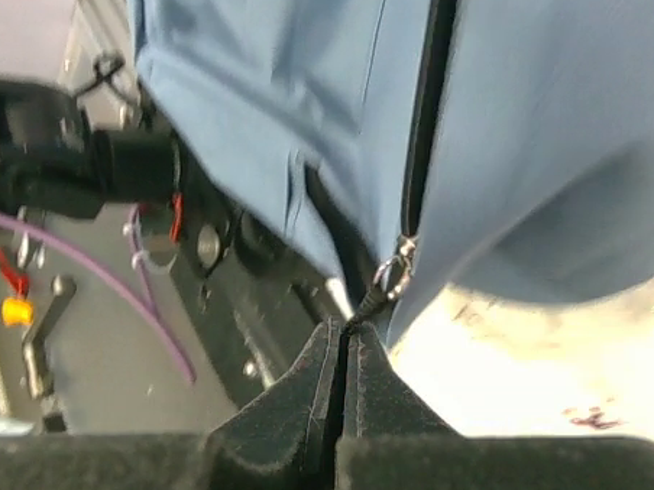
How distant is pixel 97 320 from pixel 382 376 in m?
0.62

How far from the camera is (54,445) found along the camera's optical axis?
3.5 centimetres

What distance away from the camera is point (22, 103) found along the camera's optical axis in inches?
15.51

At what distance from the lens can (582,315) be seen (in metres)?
0.23

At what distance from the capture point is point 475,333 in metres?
0.27

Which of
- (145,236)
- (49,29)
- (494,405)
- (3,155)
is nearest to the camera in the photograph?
(494,405)

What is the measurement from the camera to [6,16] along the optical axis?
62.8 cm

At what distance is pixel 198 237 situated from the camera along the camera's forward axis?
1.530 feet

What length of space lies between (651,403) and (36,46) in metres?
0.70

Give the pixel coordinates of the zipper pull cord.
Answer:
(372, 304)

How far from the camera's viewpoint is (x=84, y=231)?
2.183ft

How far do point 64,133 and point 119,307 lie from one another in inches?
10.14

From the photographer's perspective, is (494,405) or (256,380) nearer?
(494,405)

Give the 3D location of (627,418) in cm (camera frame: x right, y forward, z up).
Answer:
(12.2, 21.8, -7.1)

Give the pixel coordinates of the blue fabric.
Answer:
(586, 99)

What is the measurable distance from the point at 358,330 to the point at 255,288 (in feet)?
0.94

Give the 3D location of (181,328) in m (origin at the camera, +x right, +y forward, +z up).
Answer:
(-0.126, 0.503, -0.073)

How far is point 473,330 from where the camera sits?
274 millimetres

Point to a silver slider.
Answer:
[398,263]

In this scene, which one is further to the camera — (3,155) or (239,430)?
(3,155)
